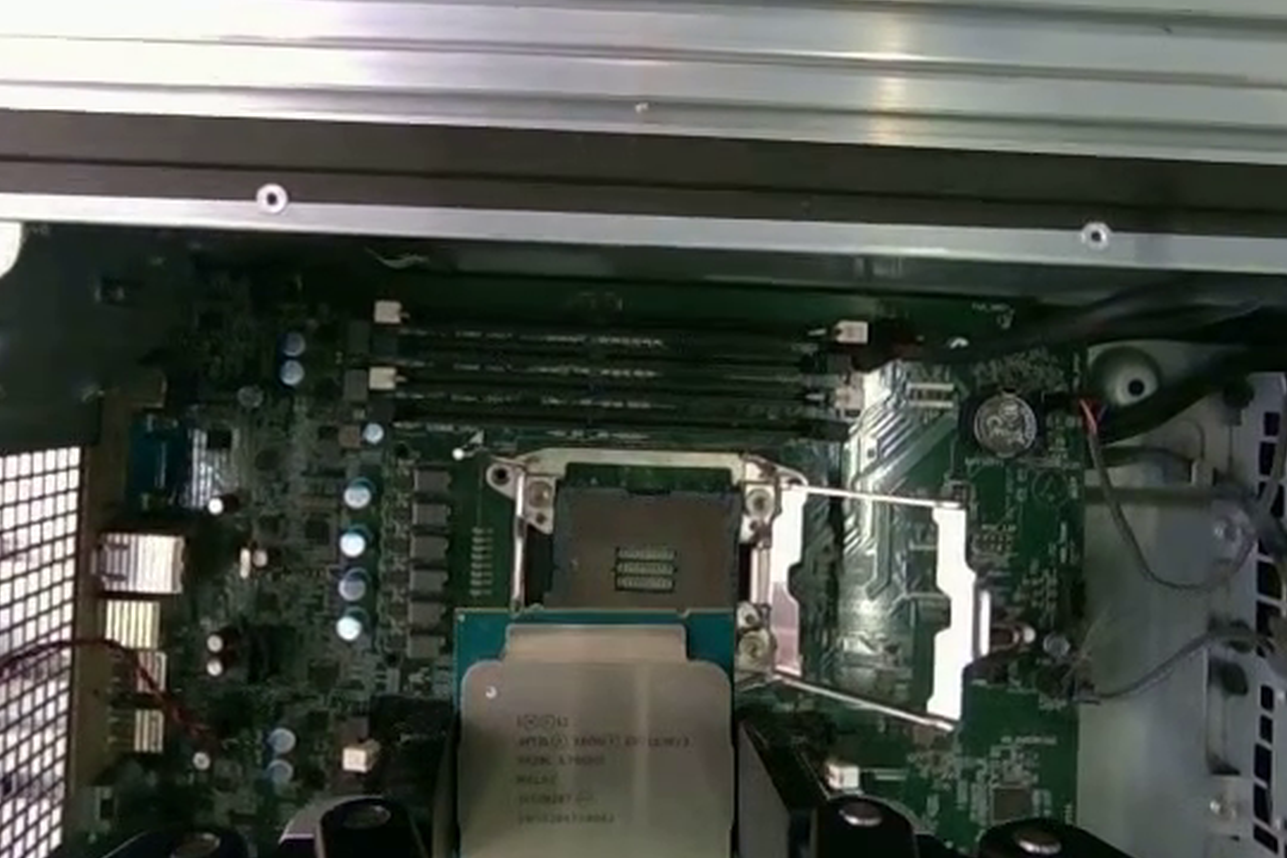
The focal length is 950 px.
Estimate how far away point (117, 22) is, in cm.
32.5
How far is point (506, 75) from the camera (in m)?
0.328
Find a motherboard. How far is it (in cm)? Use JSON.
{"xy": [470, 546], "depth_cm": 30.0}
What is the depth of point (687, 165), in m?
0.155
